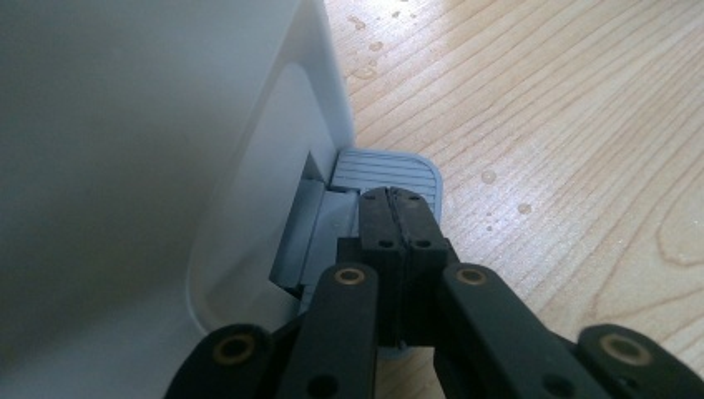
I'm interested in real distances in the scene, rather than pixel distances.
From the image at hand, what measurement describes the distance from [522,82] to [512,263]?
0.262 feet

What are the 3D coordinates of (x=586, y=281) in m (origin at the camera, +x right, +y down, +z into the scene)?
(0.070, 0.024, 0.107)

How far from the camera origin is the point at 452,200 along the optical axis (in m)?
0.127

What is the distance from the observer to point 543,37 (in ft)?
0.522

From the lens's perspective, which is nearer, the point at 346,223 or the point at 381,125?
the point at 346,223

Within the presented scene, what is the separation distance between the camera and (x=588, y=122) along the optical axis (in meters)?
0.134

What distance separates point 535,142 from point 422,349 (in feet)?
0.290

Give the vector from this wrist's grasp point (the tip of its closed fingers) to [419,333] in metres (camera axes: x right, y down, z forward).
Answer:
(0.005, 0.027, -0.033)

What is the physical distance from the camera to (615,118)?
0.132 meters

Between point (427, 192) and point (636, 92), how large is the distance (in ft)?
0.323

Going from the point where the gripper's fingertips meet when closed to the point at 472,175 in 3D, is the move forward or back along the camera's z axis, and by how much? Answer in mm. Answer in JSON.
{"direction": "forward", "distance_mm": 20}

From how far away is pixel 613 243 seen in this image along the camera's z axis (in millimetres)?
111

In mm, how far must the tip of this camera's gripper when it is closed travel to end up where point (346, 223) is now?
16

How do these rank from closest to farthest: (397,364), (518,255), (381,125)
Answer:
(397,364) < (518,255) < (381,125)

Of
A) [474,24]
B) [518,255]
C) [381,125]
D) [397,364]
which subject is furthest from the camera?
[474,24]

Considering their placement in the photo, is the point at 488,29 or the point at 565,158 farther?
the point at 488,29

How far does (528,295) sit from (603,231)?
0.107 ft

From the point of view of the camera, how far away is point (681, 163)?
0.392 feet

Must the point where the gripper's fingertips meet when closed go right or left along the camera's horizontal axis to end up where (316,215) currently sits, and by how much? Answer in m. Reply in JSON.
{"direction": "left", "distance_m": 0.020}

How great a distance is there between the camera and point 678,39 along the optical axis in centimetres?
14.6

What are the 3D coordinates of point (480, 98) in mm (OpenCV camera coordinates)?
(53, -42, 148)

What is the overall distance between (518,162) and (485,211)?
0.96 inches

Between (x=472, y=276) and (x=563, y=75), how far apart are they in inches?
4.67

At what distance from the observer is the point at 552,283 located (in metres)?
0.108

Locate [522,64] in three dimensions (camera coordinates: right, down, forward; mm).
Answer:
(73, -58, 154)

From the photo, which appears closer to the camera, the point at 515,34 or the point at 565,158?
the point at 565,158

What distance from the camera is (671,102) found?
0.432 feet
